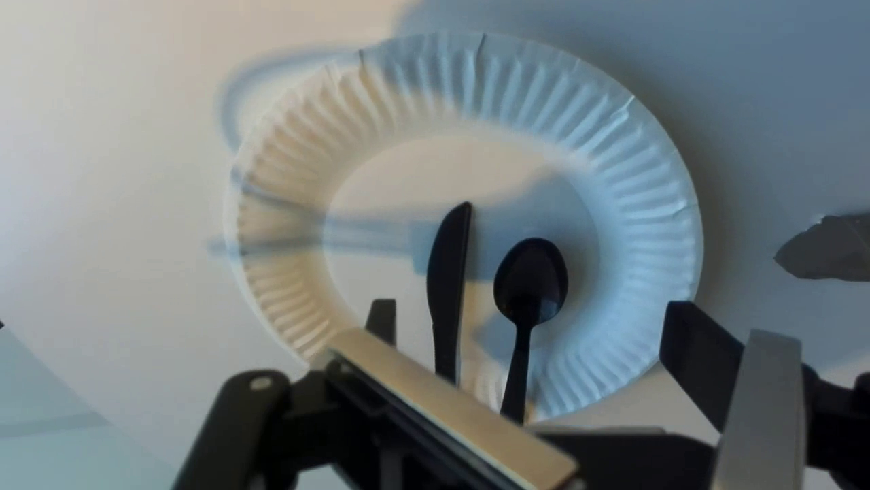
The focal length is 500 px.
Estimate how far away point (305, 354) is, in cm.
28.6
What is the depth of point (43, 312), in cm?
32.9
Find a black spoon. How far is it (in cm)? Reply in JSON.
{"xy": [530, 282], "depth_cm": 23.9}
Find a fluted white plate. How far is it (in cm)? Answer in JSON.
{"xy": [656, 224], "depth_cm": 21.6}
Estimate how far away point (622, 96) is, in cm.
18.8
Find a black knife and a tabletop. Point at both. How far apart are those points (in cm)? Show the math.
Black knife: pixel (448, 293), depth ~ 25.6 cm
Tabletop: pixel (123, 205), depth ~ 26.7 cm
Offset in the image plane ~ 17.9 cm
Depth offset = 26.7 - 25.6 = 1.1 cm
Distance = sqrt(offset in the image plane**2 + depth offset**2) = sqrt(17.9**2 + 1.1**2) = 17.9 cm
